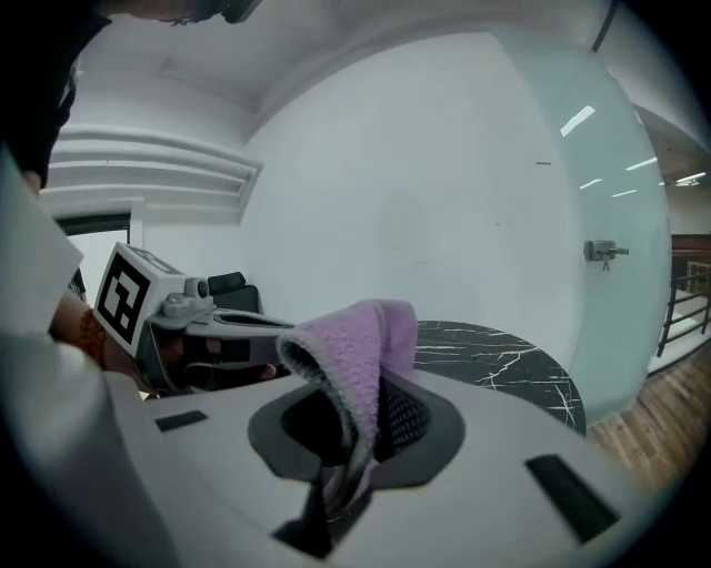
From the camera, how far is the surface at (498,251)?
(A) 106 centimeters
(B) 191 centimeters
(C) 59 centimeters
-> C
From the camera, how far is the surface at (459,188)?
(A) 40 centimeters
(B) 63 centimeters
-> B
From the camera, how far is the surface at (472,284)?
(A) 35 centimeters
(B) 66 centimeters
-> B
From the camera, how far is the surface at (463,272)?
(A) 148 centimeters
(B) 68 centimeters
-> B
